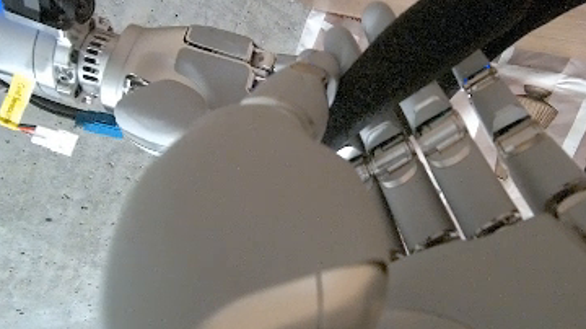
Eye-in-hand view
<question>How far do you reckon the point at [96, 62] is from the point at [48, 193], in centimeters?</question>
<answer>60.8 cm</answer>
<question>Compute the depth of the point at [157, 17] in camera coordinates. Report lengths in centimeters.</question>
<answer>78.0 cm</answer>
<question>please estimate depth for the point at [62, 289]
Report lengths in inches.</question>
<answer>33.6 in</answer>
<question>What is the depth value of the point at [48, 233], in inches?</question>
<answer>32.0 in</answer>
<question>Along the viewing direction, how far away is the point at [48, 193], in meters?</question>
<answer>0.794 m</answer>
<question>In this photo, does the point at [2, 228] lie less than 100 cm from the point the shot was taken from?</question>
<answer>yes</answer>
